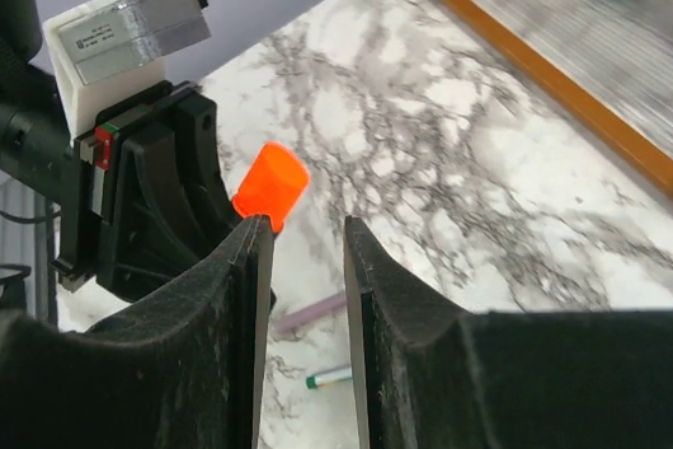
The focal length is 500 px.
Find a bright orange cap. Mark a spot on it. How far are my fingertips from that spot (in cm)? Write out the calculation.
Where the fingertips would meet: at (305, 229), depth ≈ 14.9 cm
Bright orange cap: at (277, 178), depth ≈ 21.2 cm
Forward = object depth − fingertip depth = 21.2 − 14.9 = 6.3 cm
Right of the fingertips ≈ -1.4 cm
Down from the fingertips ≈ -1.3 cm
Distance = √(forward² + right² + down²) = √(6.3² + (-1.4)² + (-1.3)²) = 6.6 cm
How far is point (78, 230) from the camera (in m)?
0.231
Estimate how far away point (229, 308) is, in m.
0.086
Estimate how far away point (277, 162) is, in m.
0.213
